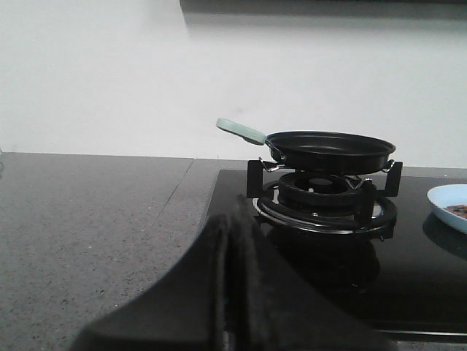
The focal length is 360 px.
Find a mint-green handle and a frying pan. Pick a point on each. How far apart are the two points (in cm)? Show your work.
Mint-green handle: pixel (250, 134), depth ≈ 39.0 cm
Frying pan: pixel (359, 156), depth ≈ 38.3 cm
Offset across the image ≈ 11.8 cm
Depth offset = 39.0 - 38.3 = 0.7 cm
Straight-line distance = √(offset across the image² + depth offset²) = √(11.8² + 0.7²) = 11.8 cm
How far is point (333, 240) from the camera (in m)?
0.389
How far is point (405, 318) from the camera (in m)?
0.267
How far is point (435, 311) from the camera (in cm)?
27.5
